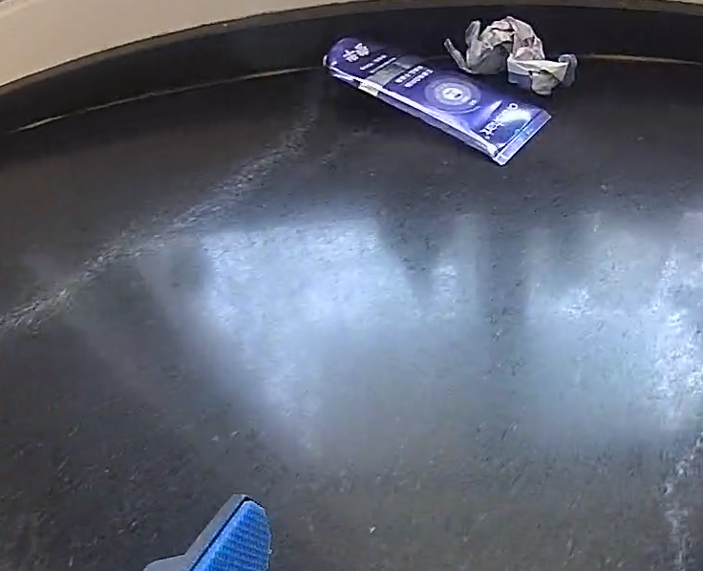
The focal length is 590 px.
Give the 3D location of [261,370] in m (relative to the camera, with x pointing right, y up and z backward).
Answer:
(-0.039, -0.035, -0.245)

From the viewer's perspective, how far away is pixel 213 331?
0.865 feet

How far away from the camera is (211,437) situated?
0.755 ft

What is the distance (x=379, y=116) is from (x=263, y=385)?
18.0cm

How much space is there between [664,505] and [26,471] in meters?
0.274

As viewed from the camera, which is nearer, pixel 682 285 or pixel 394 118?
pixel 682 285

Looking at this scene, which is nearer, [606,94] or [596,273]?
[596,273]

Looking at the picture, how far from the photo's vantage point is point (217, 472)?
22.0 centimetres

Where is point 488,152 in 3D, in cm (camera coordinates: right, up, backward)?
(7.0, 7.1, -29.9)

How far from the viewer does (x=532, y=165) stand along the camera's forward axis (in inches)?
11.52

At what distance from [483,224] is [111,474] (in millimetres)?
203

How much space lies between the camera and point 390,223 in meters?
0.284

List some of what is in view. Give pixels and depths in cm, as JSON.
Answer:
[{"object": "flat purple wrapper", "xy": [438, 95], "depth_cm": 32.7}, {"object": "black countertop", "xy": [491, 336], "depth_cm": 23.3}, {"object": "crumpled grey paper ball", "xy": [511, 54], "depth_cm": 32.5}]

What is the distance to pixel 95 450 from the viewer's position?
0.237m

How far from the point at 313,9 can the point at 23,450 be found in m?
0.316

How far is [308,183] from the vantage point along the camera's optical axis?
313mm

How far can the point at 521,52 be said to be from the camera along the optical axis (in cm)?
32.3

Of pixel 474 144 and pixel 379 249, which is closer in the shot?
pixel 379 249
